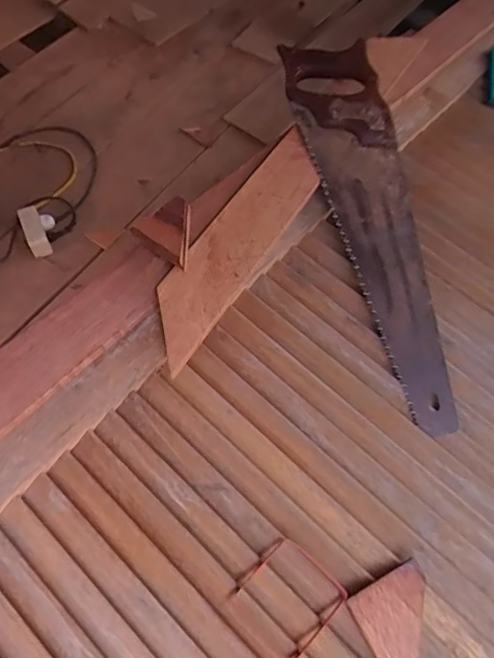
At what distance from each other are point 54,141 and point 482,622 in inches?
51.89

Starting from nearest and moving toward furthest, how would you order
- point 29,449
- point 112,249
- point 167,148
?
point 29,449 → point 112,249 → point 167,148

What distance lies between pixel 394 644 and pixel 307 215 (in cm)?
39.6

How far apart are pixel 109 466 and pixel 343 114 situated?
1.430 ft

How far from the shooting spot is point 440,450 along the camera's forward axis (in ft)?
1.435

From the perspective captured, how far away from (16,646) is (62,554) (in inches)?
2.61

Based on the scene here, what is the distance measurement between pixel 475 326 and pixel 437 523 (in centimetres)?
19.3

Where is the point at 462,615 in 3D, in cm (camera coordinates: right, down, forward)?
(16.6, 22.0, 38.3)

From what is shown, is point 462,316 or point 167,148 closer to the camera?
point 462,316

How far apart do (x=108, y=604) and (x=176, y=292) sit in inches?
10.40

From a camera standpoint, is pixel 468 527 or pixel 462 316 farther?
pixel 462 316

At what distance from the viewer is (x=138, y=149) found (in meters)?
1.309

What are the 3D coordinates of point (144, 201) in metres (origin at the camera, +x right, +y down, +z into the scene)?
(-0.251, -0.311, 1.217)

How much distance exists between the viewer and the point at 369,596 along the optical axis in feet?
1.231

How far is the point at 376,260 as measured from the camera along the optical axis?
506mm

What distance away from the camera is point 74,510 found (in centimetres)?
41.2

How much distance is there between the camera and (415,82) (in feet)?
1.863

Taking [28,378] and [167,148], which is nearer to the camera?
[28,378]

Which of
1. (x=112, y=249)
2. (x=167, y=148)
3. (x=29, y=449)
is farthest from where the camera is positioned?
(x=167, y=148)

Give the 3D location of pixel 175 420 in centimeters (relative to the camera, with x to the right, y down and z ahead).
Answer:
(-6.4, 8.3, 45.1)

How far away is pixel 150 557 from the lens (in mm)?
398

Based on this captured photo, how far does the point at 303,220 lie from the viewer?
53.8 centimetres

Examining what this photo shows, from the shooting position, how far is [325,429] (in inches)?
17.75
